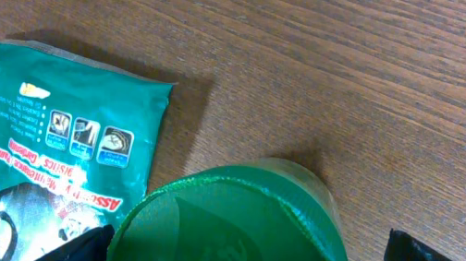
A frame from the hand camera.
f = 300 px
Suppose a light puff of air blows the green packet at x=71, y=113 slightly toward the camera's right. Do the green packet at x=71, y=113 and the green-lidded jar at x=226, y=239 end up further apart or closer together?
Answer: closer together
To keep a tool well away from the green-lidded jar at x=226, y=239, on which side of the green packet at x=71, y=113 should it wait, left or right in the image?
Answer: left
